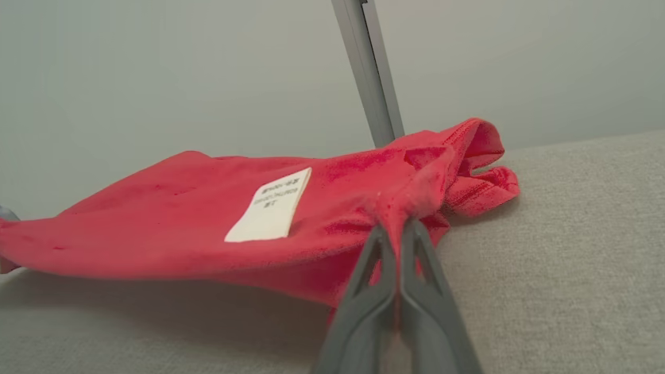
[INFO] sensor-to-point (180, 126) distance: 0.783 metres
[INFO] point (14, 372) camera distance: 0.249 metres
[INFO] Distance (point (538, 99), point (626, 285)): 0.447 metres
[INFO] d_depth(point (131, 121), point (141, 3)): 0.144 metres
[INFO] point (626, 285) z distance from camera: 0.160 metres
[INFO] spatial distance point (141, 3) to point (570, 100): 0.674 metres
